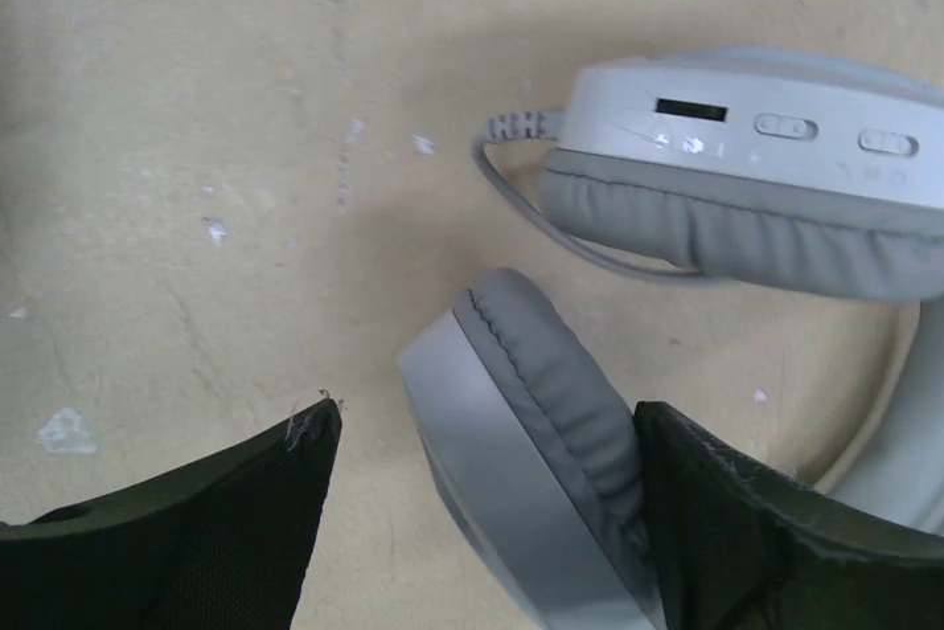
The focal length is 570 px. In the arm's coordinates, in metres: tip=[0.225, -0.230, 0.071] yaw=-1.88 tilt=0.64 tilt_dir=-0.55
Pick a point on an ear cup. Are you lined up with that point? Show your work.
Ear cup: at (764, 233)
Going straight down, the gripper lands at: (497, 413)
Error right in the image ≈ 0.054 m
Error up in the image ≈ 0.048 m
Image right, in the arm's axes = (cos(yaw), sin(yaw)) = (cos(-1.88), sin(-1.88)) = (-0.304, -0.953)
Image up, in the arm's axes = (-sin(yaw), cos(yaw)) = (0.953, -0.304)
Move = error right × image right + error up × image up = 0.054 × (-0.304, -0.953) + 0.048 × (0.953, -0.304) = (0.029, -0.066) m
New position = tip + move = (0.225, -0.230) + (0.029, -0.066) = (0.254, -0.296) m
Length of the move = √(0.029² + (-0.066)²) = 0.072 m
Lined up (within 0.02 m)? 0.072 ≥ 0.02, so no
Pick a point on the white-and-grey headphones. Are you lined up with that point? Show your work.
White-and-grey headphones: at (772, 167)
Going straight down, the gripper lands at: (497, 413)
Error right in the image ≈ 0.054 m
Error up in the image ≈ 0.062 m
Image right, in the arm's axes = (cos(yaw), sin(yaw)) = (cos(-1.88), sin(-1.88)) = (-0.304, -0.953)
Image up, in the arm's axes = (-sin(yaw), cos(yaw)) = (0.953, -0.304)
Move = error right × image right + error up × image up = 0.054 × (-0.304, -0.953) + 0.062 × (0.953, -0.304) = (0.043, -0.070) m
New position = tip + move = (0.225, -0.230) + (0.043, -0.070) = (0.268, -0.300) m
Length of the move = √(0.043² + (-0.070)²) = 0.082 m
Lined up (within 0.02 m)? 0.082 ≥ 0.02, so no
